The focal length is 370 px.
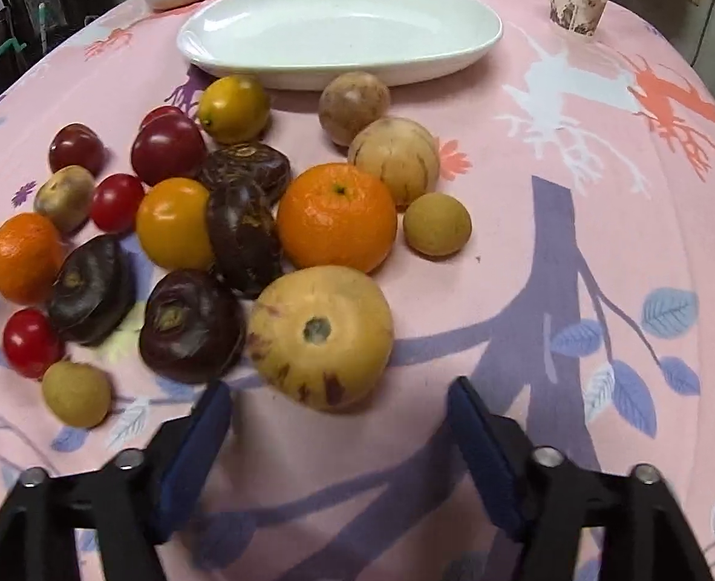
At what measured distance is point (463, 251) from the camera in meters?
0.15

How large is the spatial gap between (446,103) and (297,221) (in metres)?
0.14

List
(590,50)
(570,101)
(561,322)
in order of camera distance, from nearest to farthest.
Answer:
(561,322)
(570,101)
(590,50)

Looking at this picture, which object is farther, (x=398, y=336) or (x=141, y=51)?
(x=141, y=51)

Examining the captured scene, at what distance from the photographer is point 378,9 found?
281 millimetres

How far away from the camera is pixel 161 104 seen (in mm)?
220

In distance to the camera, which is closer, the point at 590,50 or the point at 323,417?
the point at 323,417

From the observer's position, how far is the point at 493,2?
1.017 ft

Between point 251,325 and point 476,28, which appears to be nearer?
point 251,325

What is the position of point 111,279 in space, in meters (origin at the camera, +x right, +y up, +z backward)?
(-0.100, 0.004, -0.128)

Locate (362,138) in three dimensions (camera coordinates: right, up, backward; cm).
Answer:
(0.2, 6.5, -15.0)

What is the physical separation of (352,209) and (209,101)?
0.11 meters

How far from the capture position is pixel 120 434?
11.5cm

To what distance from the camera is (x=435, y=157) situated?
5.91 inches

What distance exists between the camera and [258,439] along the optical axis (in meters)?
0.12

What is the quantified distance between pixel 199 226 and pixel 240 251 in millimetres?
26

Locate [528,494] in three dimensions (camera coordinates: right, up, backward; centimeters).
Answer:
(3.8, -4.5, -6.7)

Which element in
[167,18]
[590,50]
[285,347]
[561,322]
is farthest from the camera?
[167,18]

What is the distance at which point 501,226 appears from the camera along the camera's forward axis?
159 millimetres

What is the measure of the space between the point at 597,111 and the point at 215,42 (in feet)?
1.00

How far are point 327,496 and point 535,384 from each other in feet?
0.28

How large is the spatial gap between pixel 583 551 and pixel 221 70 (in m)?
0.29

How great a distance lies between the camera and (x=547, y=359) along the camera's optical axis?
0.13 m
